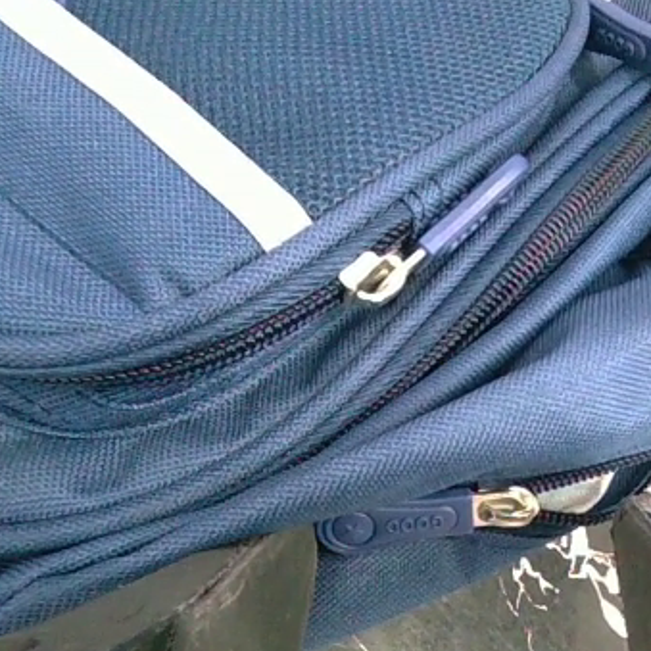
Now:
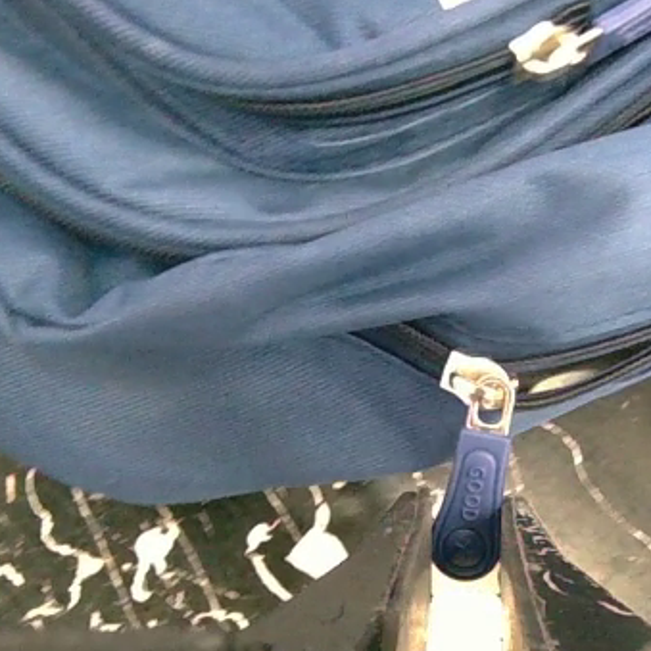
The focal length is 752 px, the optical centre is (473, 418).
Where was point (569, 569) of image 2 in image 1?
on the gripper
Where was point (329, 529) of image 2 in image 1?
out of view
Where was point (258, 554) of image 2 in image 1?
out of view
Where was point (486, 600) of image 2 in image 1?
out of view
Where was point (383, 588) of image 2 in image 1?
on the gripper
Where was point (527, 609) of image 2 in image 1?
on the gripper
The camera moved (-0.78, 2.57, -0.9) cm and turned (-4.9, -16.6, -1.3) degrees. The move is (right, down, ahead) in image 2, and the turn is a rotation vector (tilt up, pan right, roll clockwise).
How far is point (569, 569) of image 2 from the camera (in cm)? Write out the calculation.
In image 1: it moves with the camera, so can't triangulate
Depth by eye ~ 10.4 cm
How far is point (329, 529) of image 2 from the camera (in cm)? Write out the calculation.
In image 1: out of view, so can't triangulate
Depth by eye ~ 23.0 cm
